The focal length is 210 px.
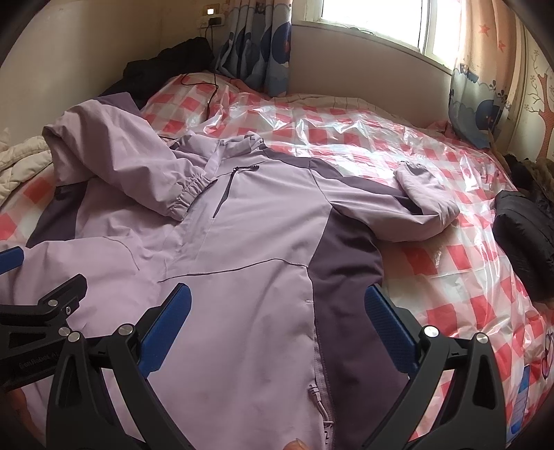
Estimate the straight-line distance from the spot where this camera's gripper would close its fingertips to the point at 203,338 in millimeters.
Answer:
99

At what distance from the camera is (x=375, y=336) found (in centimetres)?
17.6

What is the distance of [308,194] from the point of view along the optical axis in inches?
14.30

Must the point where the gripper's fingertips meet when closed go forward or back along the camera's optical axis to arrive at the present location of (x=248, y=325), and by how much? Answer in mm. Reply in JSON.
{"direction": "forward", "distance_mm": 53}

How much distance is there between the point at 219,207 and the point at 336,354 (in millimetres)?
280

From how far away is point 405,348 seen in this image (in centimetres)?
6.2

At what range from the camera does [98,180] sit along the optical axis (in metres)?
0.29

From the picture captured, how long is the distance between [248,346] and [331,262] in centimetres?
14.5

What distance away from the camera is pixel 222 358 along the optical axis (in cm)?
15.7

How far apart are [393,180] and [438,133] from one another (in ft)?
2.52

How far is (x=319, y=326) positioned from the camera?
0.20 metres

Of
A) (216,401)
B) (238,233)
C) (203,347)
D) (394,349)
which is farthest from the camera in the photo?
(238,233)

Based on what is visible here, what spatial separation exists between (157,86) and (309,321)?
924 millimetres

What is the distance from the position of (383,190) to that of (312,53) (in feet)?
2.86

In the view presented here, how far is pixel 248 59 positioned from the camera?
31.26 inches

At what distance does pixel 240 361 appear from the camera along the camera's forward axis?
0.16m

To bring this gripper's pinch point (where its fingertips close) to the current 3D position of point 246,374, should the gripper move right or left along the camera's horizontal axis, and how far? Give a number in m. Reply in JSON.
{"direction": "left", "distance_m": 0.025}

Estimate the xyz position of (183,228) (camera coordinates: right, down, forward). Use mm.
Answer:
(-146, 5, 323)

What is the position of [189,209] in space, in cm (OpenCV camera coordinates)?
(-15.1, -2.8, 36.1)

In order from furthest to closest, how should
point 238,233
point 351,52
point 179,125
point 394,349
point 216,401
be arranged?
point 351,52
point 179,125
point 238,233
point 216,401
point 394,349

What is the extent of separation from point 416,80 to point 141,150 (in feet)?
4.16

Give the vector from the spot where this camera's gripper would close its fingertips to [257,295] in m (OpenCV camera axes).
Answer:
(-0.017, 0.033, 0.077)

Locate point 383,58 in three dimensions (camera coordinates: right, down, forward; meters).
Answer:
(0.560, -0.859, 0.730)

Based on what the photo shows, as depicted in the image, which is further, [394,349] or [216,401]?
[216,401]

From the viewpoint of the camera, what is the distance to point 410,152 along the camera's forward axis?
64.7 cm

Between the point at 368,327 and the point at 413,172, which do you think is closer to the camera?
the point at 368,327

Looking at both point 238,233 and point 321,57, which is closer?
point 238,233
